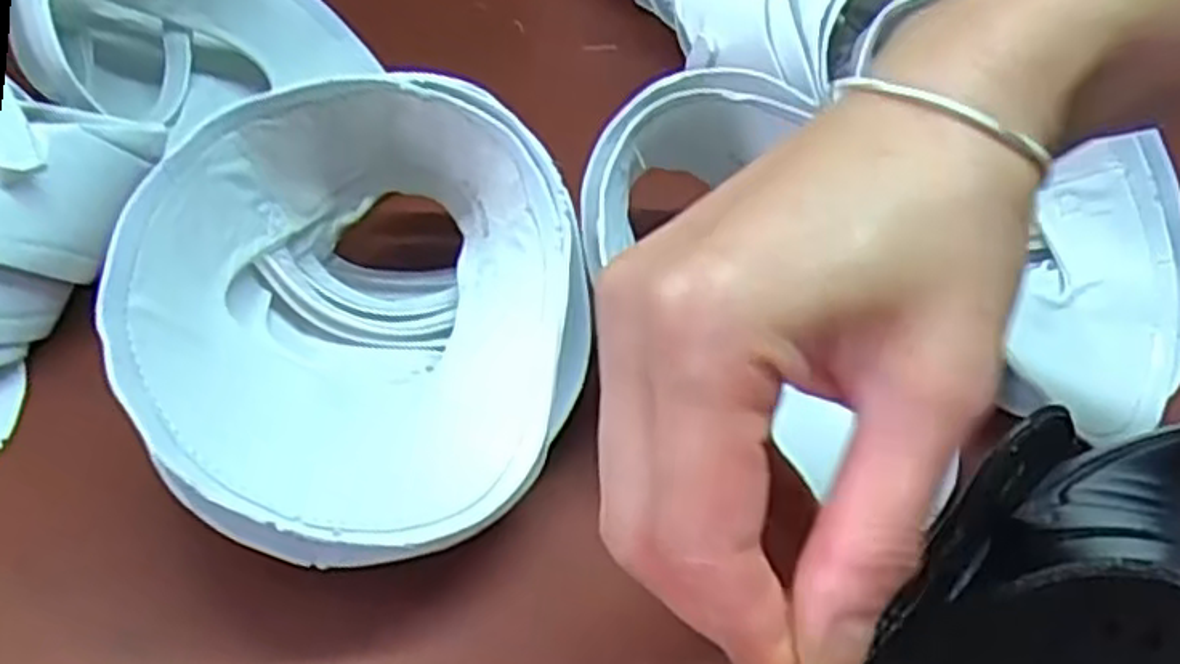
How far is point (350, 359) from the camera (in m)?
0.267
